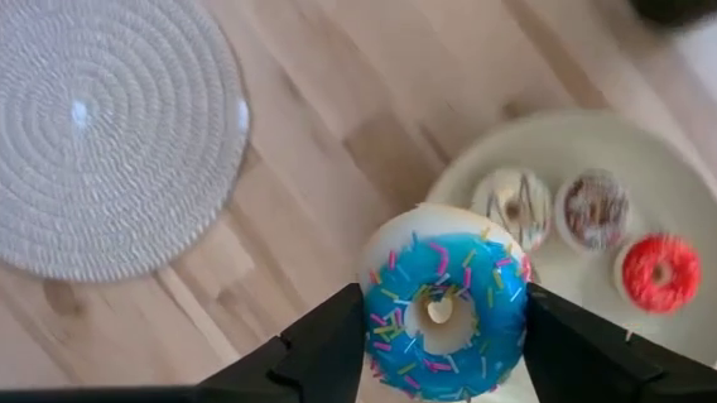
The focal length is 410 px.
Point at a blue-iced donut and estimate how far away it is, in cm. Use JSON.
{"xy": [443, 267], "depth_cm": 9.5}
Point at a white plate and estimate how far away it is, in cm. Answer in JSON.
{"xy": [564, 143], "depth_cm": 25.0}
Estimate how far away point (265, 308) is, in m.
0.261
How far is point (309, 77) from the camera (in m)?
0.256
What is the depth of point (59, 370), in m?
0.259
